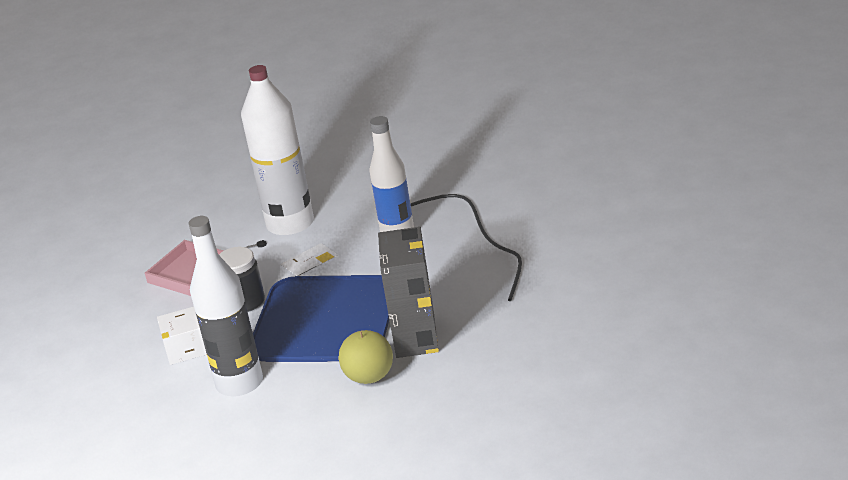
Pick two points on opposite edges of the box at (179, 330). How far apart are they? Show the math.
Actual size ≈ 8.0 cm
Edges: (175, 312), (188, 359)
Size in pixels = √((188 − 175)² + (359 − 312)²) = 49 px
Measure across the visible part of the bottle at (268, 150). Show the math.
Actual size ≈ 8.5 cm
Edges: (250, 154), (298, 144)
Size in pixels = √((298 − 250)² + (154 − 144)²) = 49 px
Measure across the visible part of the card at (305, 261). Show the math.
Actual size ≈ 8.3 cm
Edges: (289, 270), (329, 249)
Size in pixels = √((329 − 289)² + (270 − 249)²) = 45 px
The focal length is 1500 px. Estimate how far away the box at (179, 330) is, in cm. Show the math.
Depth = focal length × actual size ÷ size in pixels = 1500 × 8.0 ÷ 49 = 244.9 cm
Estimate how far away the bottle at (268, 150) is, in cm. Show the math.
Depth = focal length × actual size ÷ size in pixels = 1500 × 8.5 ÷ 49 = 260.2 cm
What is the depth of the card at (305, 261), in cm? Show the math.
Depth = focal length × actual size ÷ size in pixels = 1500 × 8.3 ÷ 45 = 276.7 cm
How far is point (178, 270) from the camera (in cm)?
263.1
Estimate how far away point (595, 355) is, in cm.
229.6
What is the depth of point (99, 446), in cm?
226.9
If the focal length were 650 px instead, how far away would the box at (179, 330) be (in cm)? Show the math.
Depth = focal length × actual size ÷ size in pixels = 650 × 8.0 ÷ 49 = 106.1 cm
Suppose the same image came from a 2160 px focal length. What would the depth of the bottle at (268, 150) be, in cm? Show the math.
Depth = focal length × actual size ÷ size in pixels = 2160 × 8.5 ÷ 49 = 374.7 cm
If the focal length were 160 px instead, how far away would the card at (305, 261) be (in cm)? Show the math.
Depth = focal length × actual size ÷ size in pixels = 160 × 8.3 ÷ 45 = 29.5 cm
